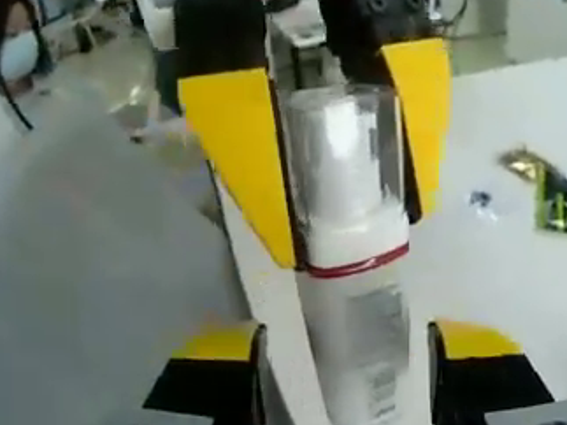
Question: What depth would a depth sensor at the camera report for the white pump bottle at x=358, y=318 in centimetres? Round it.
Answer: Roughly 9 centimeters

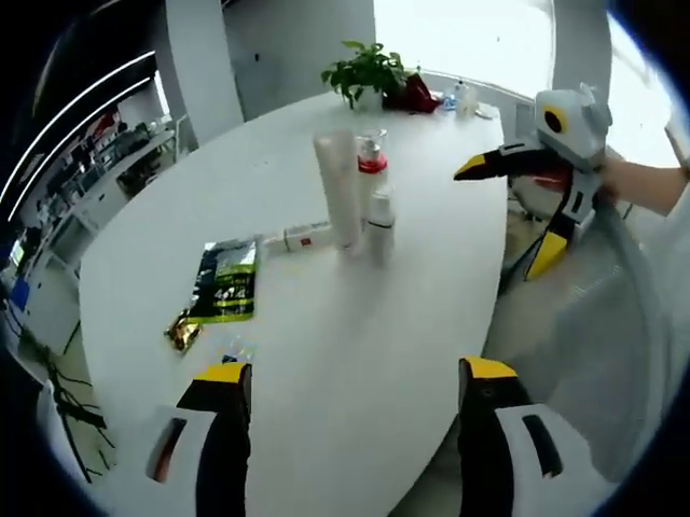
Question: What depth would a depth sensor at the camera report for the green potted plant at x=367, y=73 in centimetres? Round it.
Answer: Roughly 69 centimeters

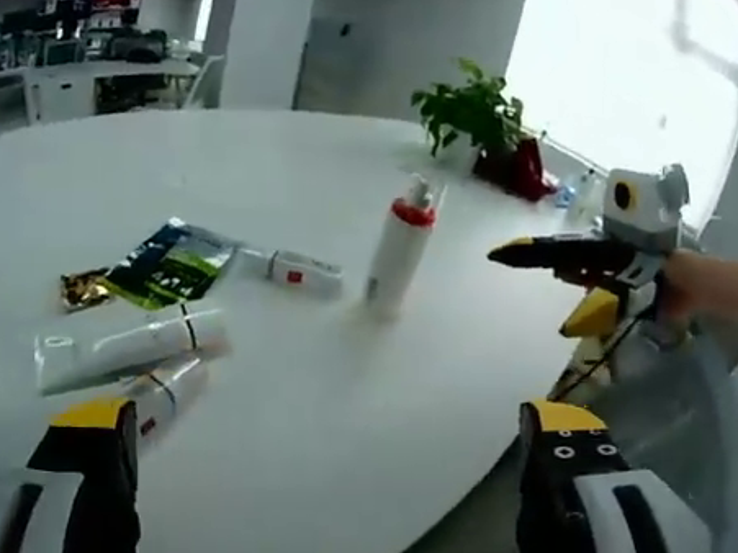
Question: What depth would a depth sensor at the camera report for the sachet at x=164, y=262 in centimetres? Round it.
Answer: Roughly 35 centimeters

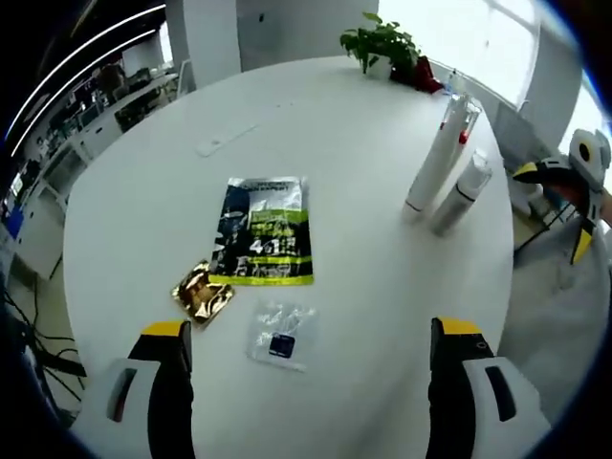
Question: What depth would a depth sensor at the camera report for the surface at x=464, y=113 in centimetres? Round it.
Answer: Roughly 12 centimeters

